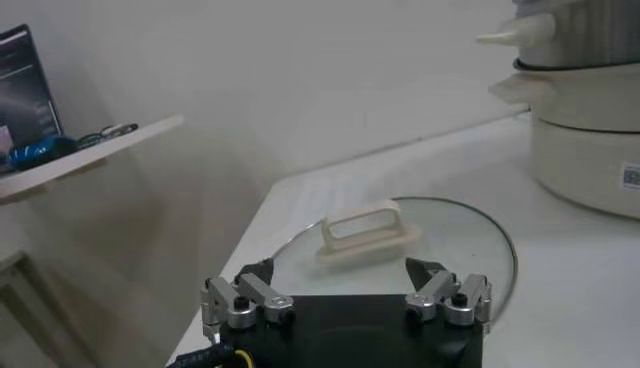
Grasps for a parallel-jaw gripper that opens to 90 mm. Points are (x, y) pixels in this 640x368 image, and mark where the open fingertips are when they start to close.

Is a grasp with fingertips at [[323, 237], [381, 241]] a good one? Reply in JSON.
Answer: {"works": false, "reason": "slips"}

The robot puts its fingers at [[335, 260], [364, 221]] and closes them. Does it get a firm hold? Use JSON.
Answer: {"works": true}

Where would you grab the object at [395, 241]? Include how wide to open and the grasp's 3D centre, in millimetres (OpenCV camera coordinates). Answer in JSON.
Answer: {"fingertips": [[314, 262], [345, 226]], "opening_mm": 70, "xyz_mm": [9, 63, 369]}

